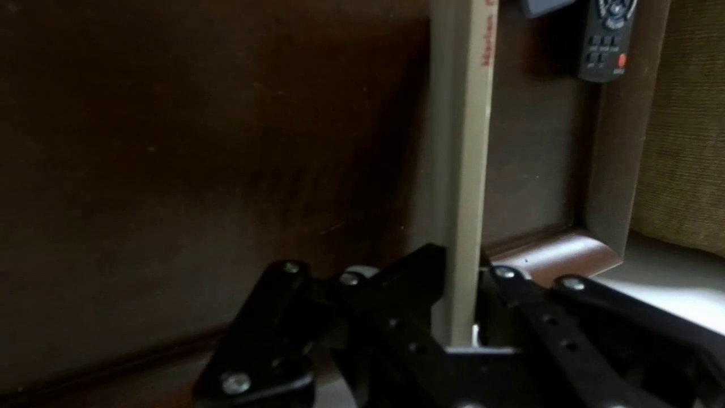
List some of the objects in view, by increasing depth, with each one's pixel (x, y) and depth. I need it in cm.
1. black remote control: [605, 43]; 26.0 cm
2. brown fabric couch: [679, 199]; 46.9 cm

